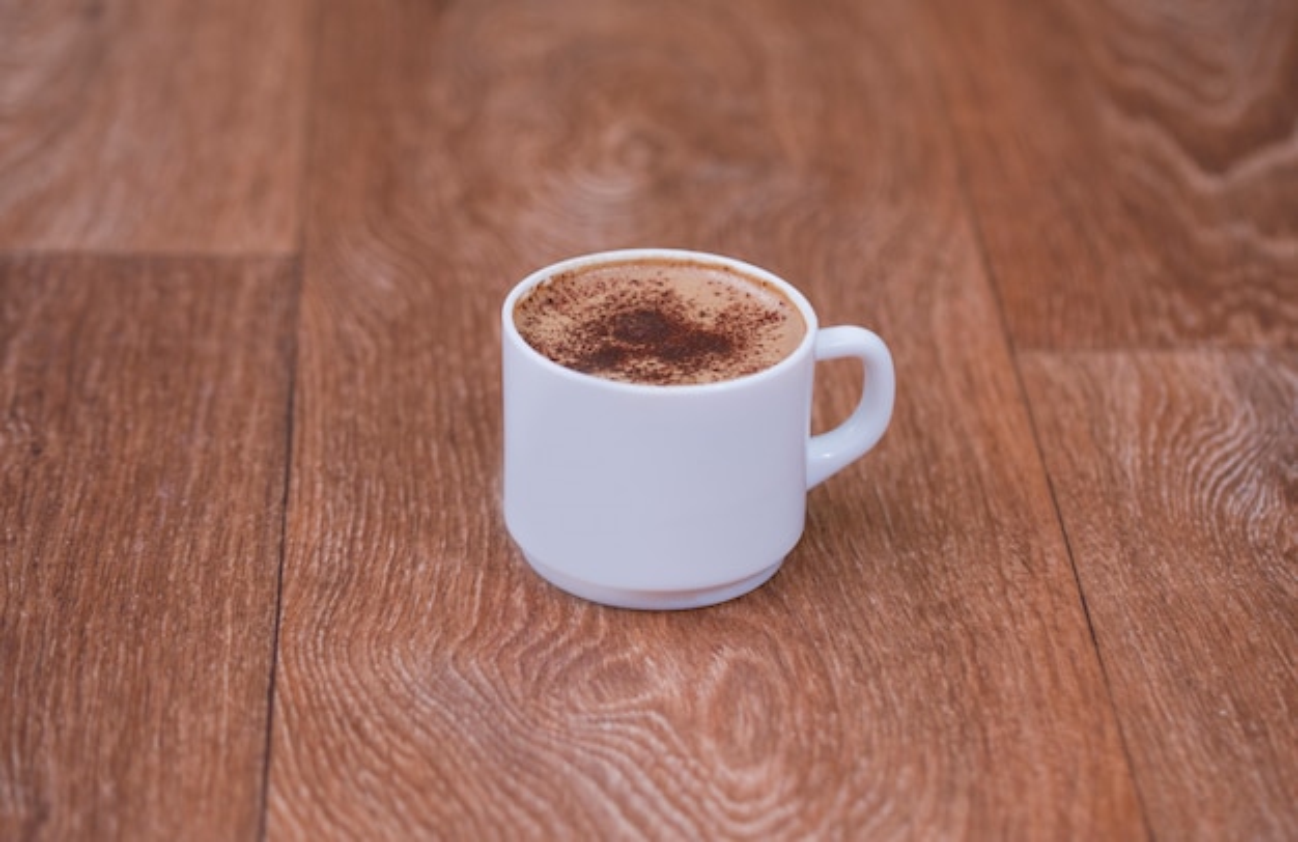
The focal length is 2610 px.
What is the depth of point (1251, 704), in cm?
63.5
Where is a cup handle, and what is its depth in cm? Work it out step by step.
Position in the image: (865, 409)
Opposite edges: (822, 482), (867, 330)
Size in the image = √((867 - 822)² + (482 - 330)²) = 159 px
True size ≈ 4.1 cm
Distance from the camera = focal length × true size / size in the image = 2610 × 4.1 / 159 = 67.3 cm
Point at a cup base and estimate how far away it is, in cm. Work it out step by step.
Position in the image: (654, 596)
Opposite edges: (527, 563), (764, 583)
Size in the image = √((764 - 527)² + (583 - 563)²) = 238 px
True size ≈ 6.0 cm
Distance from the camera = focal length × true size / size in the image = 2610 × 6.0 / 238 = 65.8 cm
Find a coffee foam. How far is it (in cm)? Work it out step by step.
Position in the image: (660, 322)
Opposite edges: (515, 316), (805, 328)
Size in the image = √((805 - 515)² + (328 - 316)²) = 290 px
True size ≈ 7.4 cm
Distance from the camera = focal length × true size / size in the image = 2610 × 7.4 / 290 = 66.6 cm
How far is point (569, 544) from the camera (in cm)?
65.5
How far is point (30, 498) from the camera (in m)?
0.704
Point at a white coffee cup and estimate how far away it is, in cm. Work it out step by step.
Position in the image: (672, 461)
Opposite edges: (506, 502), (892, 403)
Size in the image = √((892 - 506)² + (502 - 403)²) = 398 px
True size ≈ 9.8 cm
Distance from the camera = focal length × true size / size in the image = 2610 × 9.8 / 398 = 64.3 cm
